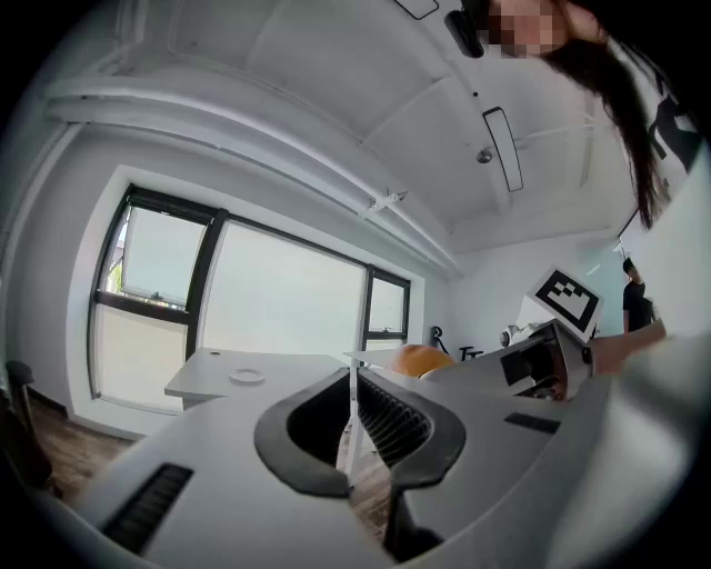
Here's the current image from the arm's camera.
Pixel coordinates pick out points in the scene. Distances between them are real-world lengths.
est. distance the point at <217, 227> to the point at <503, 261> = 3.8 m
est. distance the point at <430, 337> to the point at <252, 148> = 3.0 m
est. distance the point at <271, 205> to the point at <294, 308> = 0.9 m
farther from viewpoint the point at <252, 148> vs the point at <430, 337> = The point at <430, 337>
the point at <503, 261> observed depth = 2.3 m
far object the point at <217, 227> vs the point at <358, 287> = The point at <358, 287>
